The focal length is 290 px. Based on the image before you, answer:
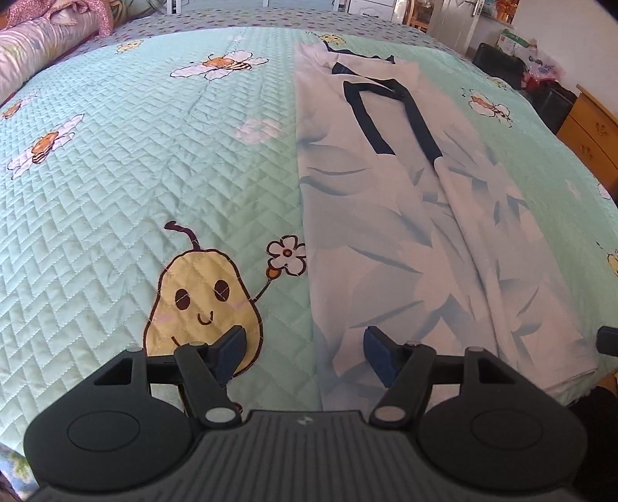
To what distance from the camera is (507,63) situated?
1.172m

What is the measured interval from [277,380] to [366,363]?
0.173ft

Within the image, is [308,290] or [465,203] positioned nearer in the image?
[308,290]

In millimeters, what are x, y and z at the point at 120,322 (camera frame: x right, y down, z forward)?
(-118, 38, 155)

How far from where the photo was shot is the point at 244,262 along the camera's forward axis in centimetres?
19.3

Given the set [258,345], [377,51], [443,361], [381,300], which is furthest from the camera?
[377,51]

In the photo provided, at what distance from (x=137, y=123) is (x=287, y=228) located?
0.850ft

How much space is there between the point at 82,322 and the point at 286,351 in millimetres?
141

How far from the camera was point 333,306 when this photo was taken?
7.07 inches

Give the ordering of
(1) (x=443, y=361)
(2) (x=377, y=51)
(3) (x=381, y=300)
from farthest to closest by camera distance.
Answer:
(2) (x=377, y=51)
(3) (x=381, y=300)
(1) (x=443, y=361)

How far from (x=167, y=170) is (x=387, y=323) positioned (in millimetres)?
229

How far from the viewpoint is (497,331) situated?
0.181 m

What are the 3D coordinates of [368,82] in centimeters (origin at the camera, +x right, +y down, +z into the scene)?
(10.2, -28.5, 38.4)

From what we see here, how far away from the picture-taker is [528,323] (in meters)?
0.188

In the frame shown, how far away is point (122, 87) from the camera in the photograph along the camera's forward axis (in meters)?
0.358

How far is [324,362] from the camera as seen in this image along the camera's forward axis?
0.519 ft

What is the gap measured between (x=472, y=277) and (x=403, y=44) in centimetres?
91.4

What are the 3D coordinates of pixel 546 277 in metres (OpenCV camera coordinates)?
(0.251, 0.015, 0.220)

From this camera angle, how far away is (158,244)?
193 mm

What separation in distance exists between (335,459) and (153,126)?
36.5 cm

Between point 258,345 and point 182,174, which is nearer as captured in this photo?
point 258,345

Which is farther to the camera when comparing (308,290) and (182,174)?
(182,174)

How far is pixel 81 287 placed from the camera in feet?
0.537
